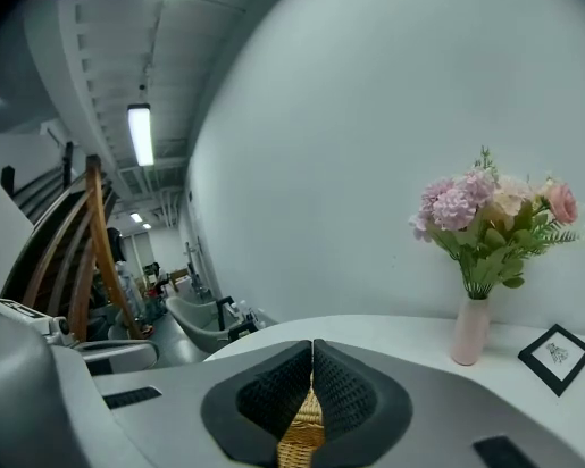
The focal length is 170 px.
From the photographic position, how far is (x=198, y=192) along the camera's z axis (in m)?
2.229

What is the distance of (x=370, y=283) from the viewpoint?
1.518 ft

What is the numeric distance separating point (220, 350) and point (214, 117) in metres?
1.673

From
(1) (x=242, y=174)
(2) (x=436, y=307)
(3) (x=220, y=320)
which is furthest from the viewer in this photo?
(3) (x=220, y=320)

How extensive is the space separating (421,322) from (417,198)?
294 mm

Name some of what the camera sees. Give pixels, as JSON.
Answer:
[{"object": "pale vase", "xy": [469, 334]}]

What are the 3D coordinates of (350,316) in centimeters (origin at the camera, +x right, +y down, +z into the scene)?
(15.7, 22.5, 42.1)

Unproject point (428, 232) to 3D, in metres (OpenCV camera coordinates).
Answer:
(0.192, -0.007, 0.202)

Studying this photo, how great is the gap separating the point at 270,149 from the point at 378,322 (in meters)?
0.774

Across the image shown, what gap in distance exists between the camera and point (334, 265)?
568 millimetres

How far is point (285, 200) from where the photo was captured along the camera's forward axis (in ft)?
2.365

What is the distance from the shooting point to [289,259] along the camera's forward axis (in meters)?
0.786

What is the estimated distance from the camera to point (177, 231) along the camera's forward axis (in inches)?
174.62

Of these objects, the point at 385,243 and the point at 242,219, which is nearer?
the point at 385,243

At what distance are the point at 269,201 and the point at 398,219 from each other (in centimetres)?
58.7

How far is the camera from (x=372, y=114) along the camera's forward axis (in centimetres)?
37.4

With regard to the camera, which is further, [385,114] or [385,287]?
[385,287]

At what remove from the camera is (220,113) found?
1.173 meters
